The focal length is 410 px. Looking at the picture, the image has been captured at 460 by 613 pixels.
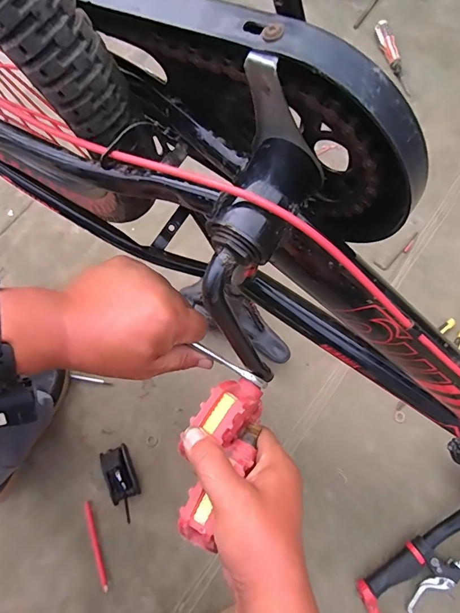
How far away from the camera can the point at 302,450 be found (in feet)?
2.314

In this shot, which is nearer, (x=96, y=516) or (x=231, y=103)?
(x=231, y=103)

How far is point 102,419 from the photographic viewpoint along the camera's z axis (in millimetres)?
715

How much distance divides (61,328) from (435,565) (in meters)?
0.684

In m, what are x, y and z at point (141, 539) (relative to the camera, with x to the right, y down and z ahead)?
(-0.145, 0.382, 0.668)

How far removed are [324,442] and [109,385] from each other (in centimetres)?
39.3

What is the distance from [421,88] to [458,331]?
0.528 m

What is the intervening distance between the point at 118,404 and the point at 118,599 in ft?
0.993

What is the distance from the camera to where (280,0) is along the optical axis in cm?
21.5

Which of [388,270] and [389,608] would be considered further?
[388,270]

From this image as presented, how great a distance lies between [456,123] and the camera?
85.5 centimetres

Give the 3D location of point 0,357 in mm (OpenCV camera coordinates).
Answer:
(-146, 33, 260)

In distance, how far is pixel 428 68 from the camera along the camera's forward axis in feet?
2.894

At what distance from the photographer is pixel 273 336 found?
2.325 ft

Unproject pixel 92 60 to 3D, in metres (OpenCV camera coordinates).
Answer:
(-0.083, -0.148, 0.245)

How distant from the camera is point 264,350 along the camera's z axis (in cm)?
71.1

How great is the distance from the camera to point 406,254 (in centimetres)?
79.9

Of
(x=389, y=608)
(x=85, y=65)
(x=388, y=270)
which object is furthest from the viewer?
(x=388, y=270)

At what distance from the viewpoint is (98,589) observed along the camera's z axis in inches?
25.54

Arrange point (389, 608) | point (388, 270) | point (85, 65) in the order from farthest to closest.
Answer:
point (388, 270) > point (389, 608) > point (85, 65)

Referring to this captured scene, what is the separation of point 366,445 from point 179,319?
0.530m

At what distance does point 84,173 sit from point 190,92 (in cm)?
11.5
